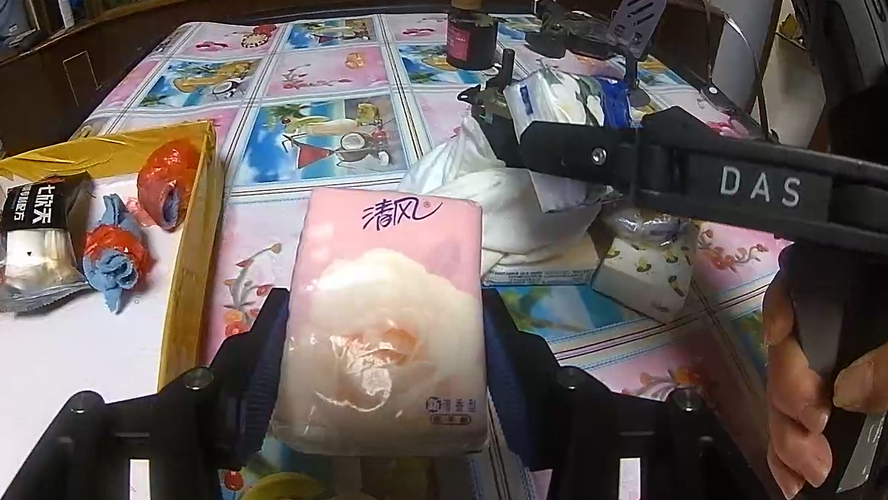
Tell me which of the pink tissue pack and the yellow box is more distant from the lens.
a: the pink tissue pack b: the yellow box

b

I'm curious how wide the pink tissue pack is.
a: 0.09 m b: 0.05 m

b

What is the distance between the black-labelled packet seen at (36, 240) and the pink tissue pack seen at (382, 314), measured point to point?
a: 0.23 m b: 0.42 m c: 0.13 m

a

